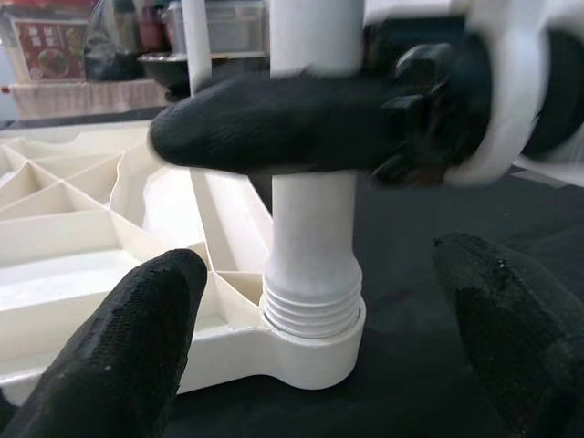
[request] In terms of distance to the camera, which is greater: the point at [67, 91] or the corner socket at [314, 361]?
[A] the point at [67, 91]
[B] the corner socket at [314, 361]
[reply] [A] the point at [67, 91]
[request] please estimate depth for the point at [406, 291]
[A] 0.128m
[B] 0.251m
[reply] [B] 0.251m
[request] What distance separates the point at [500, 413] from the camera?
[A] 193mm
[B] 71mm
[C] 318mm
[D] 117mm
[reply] [B] 71mm
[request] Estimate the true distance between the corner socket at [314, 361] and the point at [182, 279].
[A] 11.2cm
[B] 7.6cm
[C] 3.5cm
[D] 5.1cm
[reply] [A] 11.2cm
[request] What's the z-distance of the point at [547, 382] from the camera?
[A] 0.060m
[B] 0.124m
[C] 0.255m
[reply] [A] 0.060m
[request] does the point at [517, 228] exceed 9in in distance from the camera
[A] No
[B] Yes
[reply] [B] Yes
